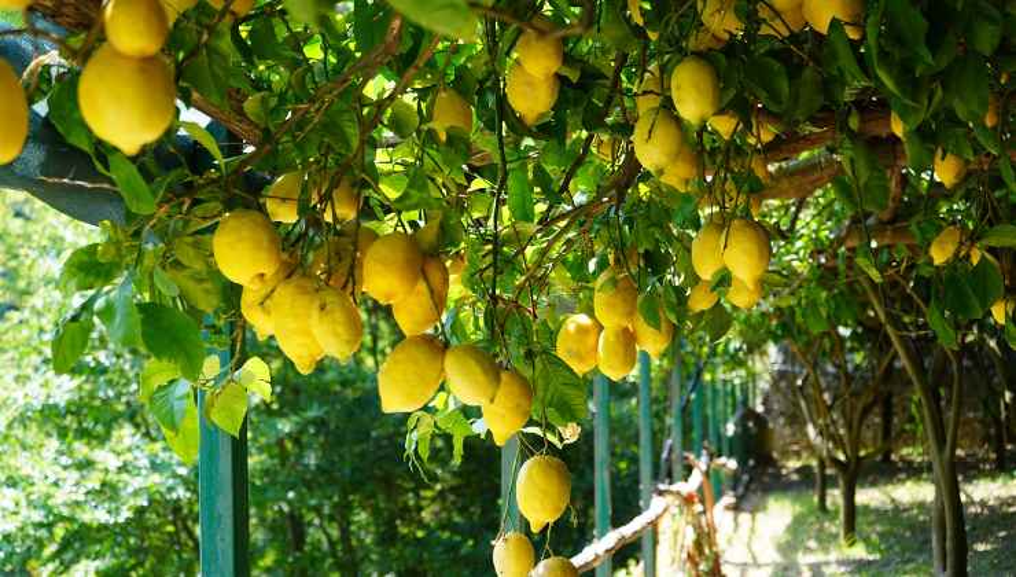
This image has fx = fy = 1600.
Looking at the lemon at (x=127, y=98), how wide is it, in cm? 8.6 centimetres.
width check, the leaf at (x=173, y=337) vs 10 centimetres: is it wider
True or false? False.
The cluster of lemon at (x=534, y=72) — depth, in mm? 1945 millimetres.
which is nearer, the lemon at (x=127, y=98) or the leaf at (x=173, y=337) The lemon.
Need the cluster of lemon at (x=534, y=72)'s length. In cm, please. 13.3 centimetres.
